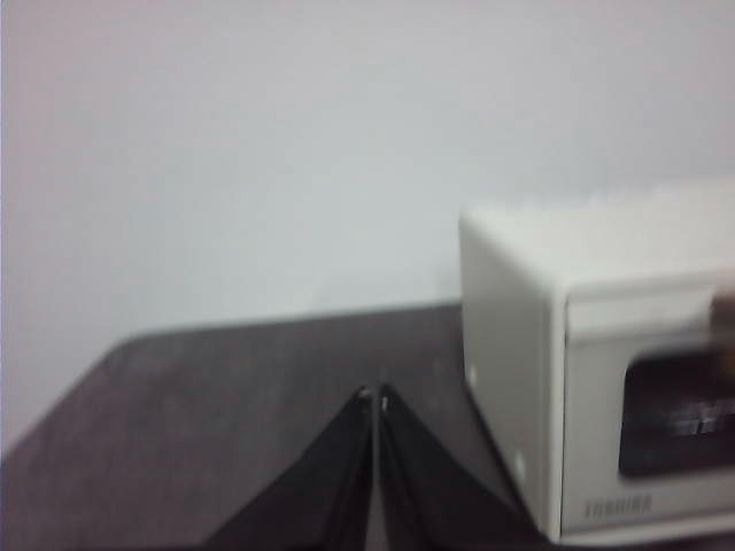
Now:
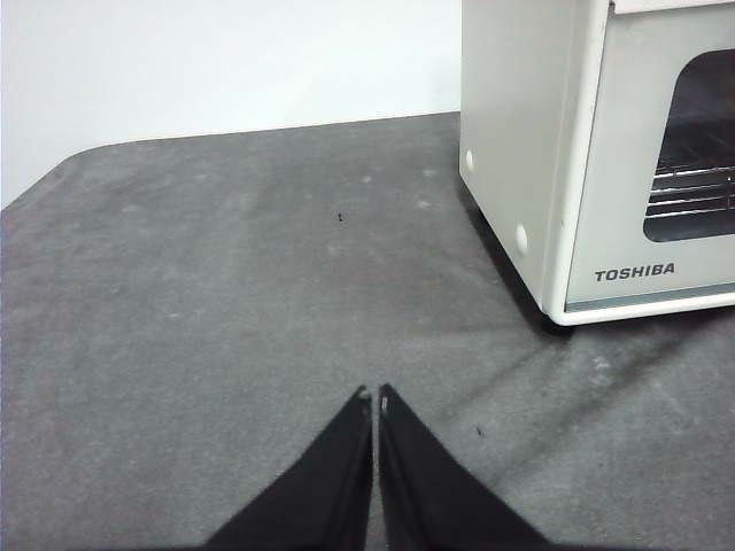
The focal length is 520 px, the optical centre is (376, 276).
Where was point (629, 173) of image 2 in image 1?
[600, 434]
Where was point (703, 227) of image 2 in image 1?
[667, 471]
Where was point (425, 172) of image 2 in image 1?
[434, 366]
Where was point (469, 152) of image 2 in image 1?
[472, 368]
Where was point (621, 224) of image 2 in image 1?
[599, 471]
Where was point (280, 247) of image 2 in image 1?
hidden
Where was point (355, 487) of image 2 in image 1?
on the gripper
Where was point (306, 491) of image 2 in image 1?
on the gripper
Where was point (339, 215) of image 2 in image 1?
hidden
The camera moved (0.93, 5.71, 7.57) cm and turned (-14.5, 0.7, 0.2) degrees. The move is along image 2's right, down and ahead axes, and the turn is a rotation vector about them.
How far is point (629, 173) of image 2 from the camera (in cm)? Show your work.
Match in image 1: (600, 434)
Lens distortion: small
With the camera's turn undone = (600, 434) rotated by (14.5, -0.7, -0.2) degrees = (584, 297)
Shift in y = 297 - 173 = 124 px
Pixels from centre = 297 - 276 = 21 px
Depth = (focal length · move down - pixels from centre · move ahead) / shift = (520 · 5.71 - 21 · 7.57) / 124 = (2969.2 - 158.97) / 124 = 2810.23 / 124 = 22.7 cm
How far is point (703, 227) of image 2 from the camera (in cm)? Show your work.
Match in image 1: (667, 471)
Lens distortion: small
With the camera's turn undone = (667, 471) rotated by (14.5, -0.7, -0.2) degrees = (643, 329)
Shift in y = 329 - 227 = 102 px
Pixels from centre = 329 - 276 = 53 px
Depth = (focal length · move down - pixels from centre · move ahead) / shift = (520 · 5.71 - 53 · 7.57) / 102 = (2969.2 - 401.21) / 102 = 2567.99 / 102 = 25.2 cm
